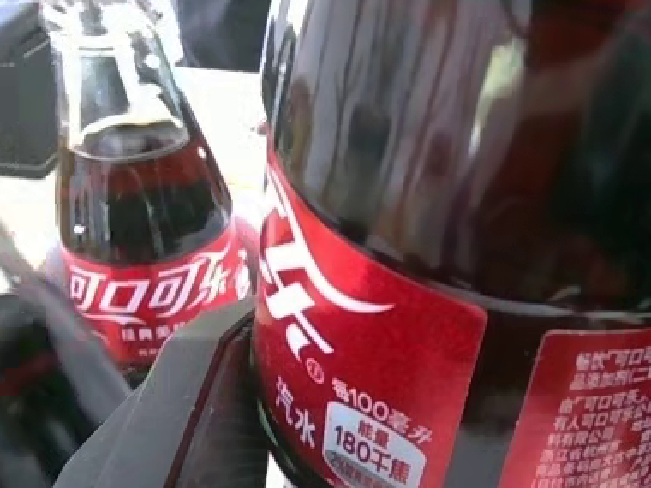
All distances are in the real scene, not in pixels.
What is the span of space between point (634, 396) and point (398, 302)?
2.3 cm

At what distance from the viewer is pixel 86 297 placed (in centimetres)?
20.1

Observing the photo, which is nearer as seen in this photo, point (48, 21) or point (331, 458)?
point (331, 458)

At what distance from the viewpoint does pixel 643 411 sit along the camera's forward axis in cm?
5.8

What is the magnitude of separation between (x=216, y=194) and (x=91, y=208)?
3.5 cm

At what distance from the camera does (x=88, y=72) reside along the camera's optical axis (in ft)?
0.588

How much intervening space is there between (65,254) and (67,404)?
7.8cm

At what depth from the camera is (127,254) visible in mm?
194

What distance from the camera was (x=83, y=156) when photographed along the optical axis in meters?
0.189

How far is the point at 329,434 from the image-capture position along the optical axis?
0.218 ft

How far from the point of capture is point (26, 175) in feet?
1.508

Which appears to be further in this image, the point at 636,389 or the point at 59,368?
the point at 59,368

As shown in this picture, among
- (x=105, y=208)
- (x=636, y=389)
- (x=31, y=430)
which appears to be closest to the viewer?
(x=636, y=389)

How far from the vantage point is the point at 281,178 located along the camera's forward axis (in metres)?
0.062

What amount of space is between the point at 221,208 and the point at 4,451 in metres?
0.099

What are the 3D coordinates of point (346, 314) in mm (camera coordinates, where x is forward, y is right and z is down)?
(59, 2, 6)

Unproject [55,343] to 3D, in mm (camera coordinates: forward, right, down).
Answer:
(134, -51, 19)

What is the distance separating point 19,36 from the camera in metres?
0.437

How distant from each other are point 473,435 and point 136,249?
151 millimetres

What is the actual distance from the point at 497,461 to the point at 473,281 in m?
0.018

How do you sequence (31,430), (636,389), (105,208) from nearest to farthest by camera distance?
(636,389) → (31,430) → (105,208)

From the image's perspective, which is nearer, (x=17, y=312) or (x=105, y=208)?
(x=17, y=312)

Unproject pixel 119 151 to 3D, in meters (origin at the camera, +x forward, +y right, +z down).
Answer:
(0.188, -0.055, -0.025)
